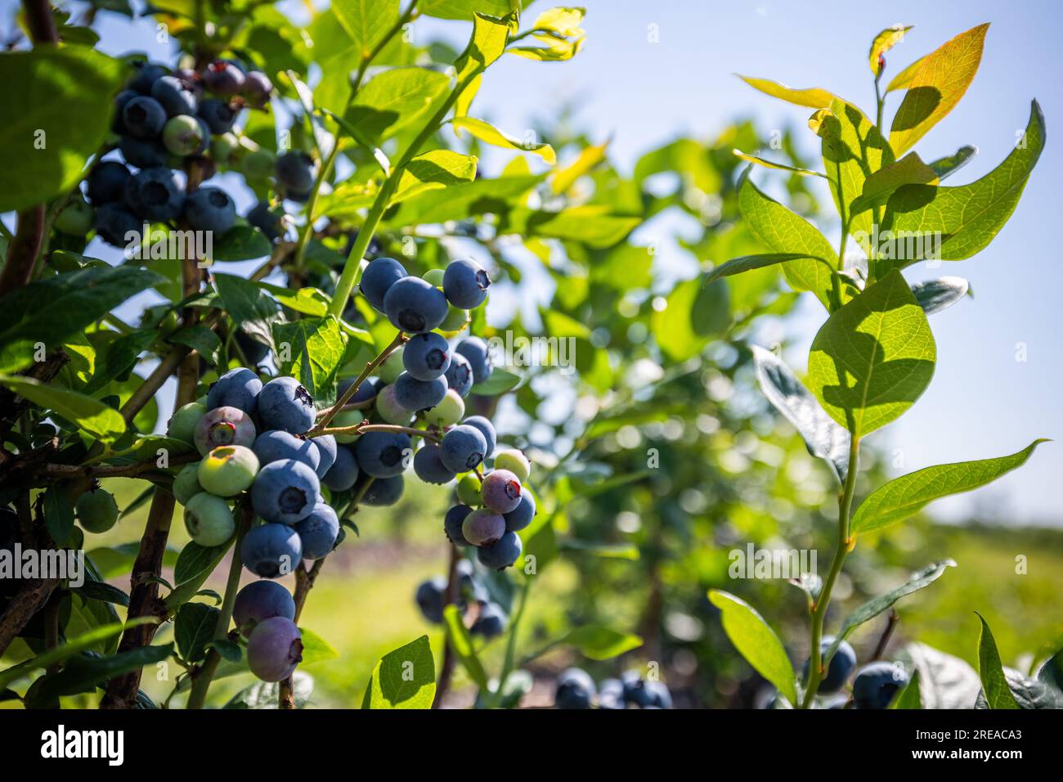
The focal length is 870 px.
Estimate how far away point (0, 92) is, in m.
0.15
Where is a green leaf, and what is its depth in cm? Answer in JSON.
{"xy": [930, 488], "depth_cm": 22.6}
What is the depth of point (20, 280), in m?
0.18
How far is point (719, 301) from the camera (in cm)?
44.0
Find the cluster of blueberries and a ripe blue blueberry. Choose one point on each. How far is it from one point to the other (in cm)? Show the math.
Cluster of blueberries: pixel (610, 692), depth ≈ 39.0 cm
Ripe blue blueberry: pixel (285, 492), depth ≈ 17.6 cm
Gap across the image ≈ 14.3 cm
Depth gap = 39.0 - 17.6 = 21.4 cm
Total distance = √(gap across the image² + depth gap²) = √(14.3² + 21.4²) = 25.7 cm
